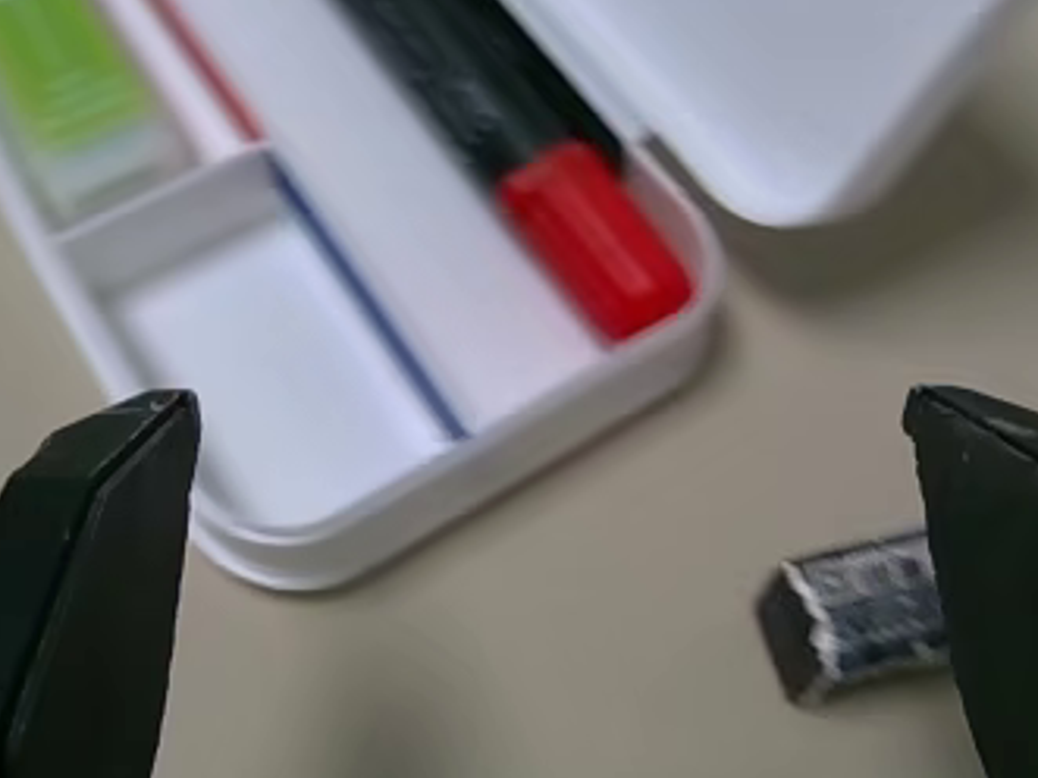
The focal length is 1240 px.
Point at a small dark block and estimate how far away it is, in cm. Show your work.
Pixel: (879, 610)
Edges: (834, 547), (870, 683)
Size in pixels = √((870 - 834)² + (683 - 547)²) = 141 px
True size ≈ 1.8 cm
Depth = focal length · true size / size in pixels = 1240 · 1.8 / 141 = 15.8 cm
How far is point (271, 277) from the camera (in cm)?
18.9
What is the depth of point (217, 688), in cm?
16.2
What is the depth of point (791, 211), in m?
0.172
